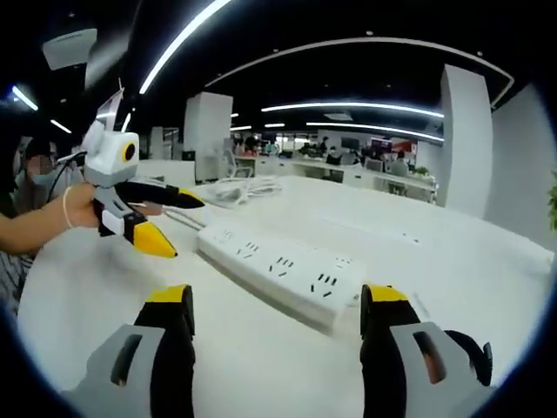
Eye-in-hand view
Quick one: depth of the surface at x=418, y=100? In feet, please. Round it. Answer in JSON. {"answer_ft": 9}
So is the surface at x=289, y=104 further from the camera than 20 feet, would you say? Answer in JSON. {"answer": false}
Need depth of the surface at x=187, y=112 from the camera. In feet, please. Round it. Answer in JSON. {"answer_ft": 13}
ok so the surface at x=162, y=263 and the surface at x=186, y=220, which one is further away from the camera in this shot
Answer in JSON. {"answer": "surface at x=186, y=220"}
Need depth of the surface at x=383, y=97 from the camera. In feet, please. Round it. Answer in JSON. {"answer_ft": 11}
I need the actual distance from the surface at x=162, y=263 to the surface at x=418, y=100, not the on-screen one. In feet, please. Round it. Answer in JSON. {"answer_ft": 16}
